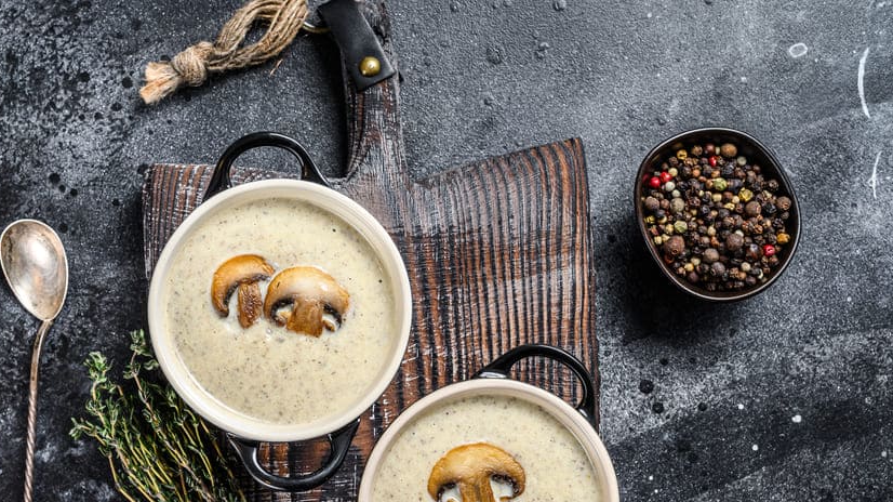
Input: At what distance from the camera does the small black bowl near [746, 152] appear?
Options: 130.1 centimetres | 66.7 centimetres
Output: 66.7 centimetres
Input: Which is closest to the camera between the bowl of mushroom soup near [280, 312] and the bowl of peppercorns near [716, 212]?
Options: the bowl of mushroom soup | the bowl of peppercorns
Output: the bowl of mushroom soup
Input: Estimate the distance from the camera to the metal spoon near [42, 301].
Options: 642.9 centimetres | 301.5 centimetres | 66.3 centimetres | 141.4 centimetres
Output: 66.3 centimetres
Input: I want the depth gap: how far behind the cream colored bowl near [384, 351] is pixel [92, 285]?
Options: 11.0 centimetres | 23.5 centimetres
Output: 11.0 centimetres
